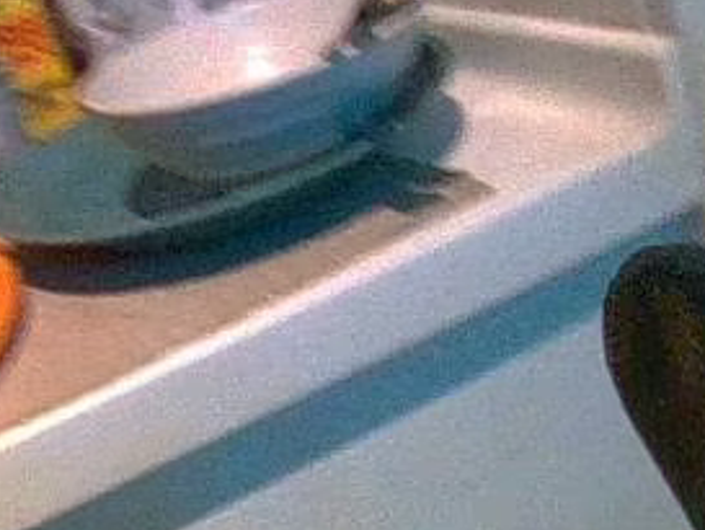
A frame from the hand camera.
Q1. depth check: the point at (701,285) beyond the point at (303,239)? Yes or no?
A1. No

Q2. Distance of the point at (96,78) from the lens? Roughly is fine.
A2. The z-distance from the camera to the point at (96,78) is 448 millimeters.

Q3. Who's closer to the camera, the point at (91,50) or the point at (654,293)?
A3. Measured from the camera, the closer of the point at (91,50) and the point at (654,293) is the point at (654,293).

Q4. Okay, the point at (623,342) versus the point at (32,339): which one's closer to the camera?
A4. In the depth comparison of the point at (623,342) and the point at (32,339), the closer one is the point at (623,342).

